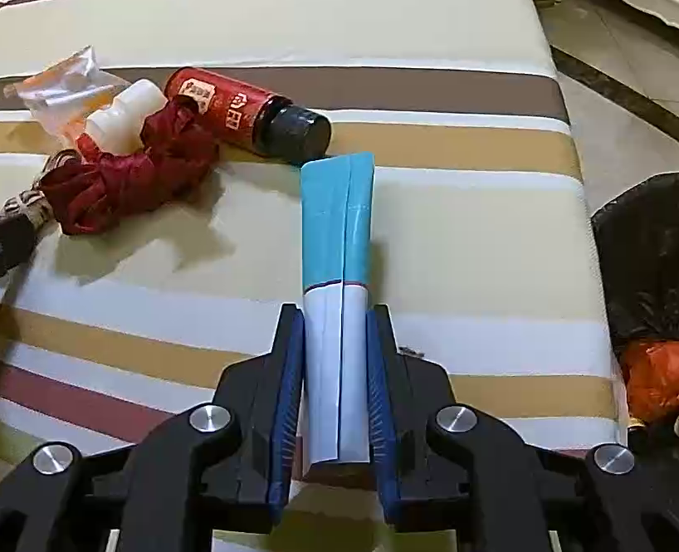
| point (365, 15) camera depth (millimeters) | 243 |
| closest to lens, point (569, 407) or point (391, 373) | point (391, 373) |
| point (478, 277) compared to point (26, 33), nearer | point (478, 277) |
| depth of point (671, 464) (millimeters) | 222 |
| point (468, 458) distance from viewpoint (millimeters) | 75 |
